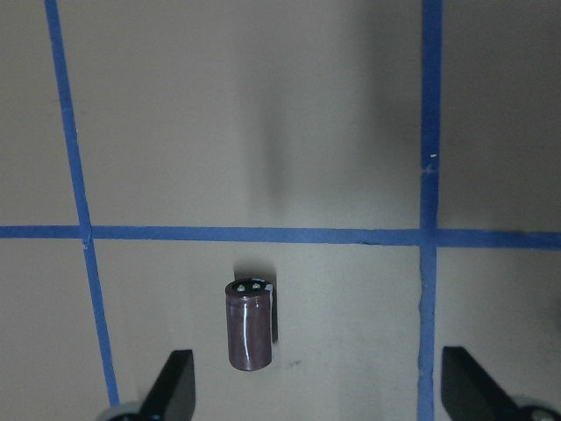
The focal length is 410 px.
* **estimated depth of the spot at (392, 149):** 0.229 meters
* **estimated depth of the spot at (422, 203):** 0.232 meters
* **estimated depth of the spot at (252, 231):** 0.262 meters
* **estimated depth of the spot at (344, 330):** 0.260 meters
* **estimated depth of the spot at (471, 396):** 0.122 meters
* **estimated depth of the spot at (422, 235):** 0.236 meters
